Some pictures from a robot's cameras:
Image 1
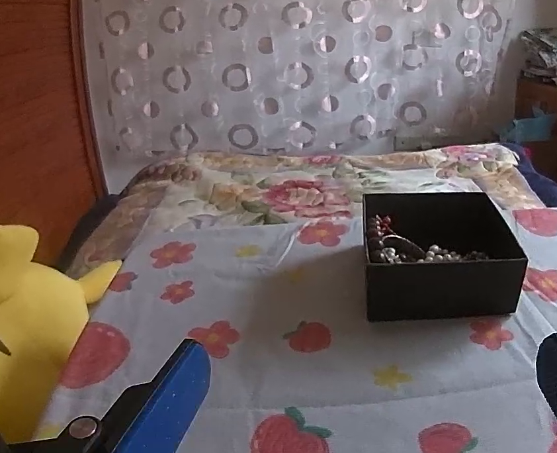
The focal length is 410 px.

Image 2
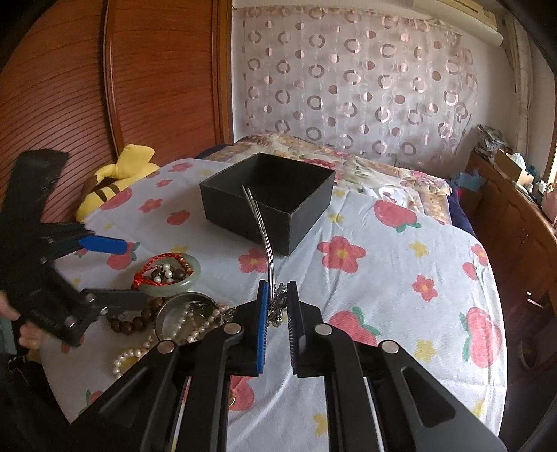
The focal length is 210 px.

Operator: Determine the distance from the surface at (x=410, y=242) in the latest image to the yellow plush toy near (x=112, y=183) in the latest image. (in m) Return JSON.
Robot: {"value_m": 0.85}
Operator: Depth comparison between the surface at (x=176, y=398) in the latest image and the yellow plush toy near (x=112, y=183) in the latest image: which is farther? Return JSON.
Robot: {"value": "yellow plush toy near (x=112, y=183) in the latest image"}
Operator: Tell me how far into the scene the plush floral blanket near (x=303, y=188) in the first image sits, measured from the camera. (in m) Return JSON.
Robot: {"value_m": 1.28}
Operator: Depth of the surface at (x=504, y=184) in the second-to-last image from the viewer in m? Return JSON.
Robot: {"value_m": 1.14}
